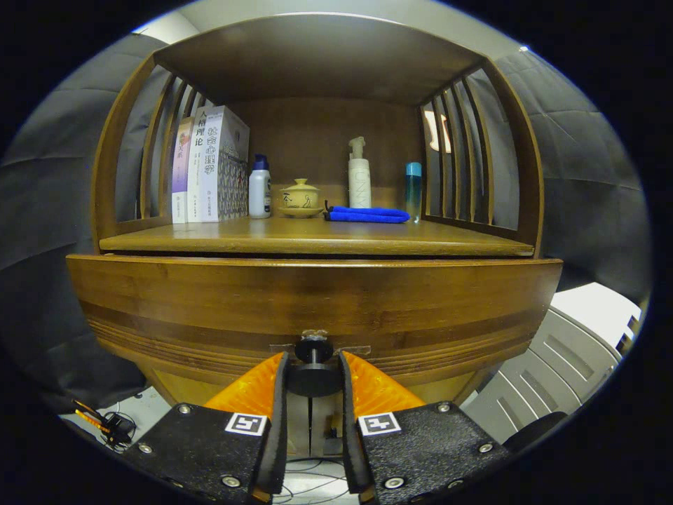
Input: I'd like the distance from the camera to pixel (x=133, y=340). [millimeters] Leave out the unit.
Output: 153
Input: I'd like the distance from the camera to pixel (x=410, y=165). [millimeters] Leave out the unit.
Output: 424
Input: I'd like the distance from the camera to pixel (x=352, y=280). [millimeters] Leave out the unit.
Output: 159
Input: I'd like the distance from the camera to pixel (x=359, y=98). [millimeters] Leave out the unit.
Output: 458
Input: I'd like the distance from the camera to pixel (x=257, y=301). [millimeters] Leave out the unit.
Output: 156
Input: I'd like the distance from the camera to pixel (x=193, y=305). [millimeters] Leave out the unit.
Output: 151
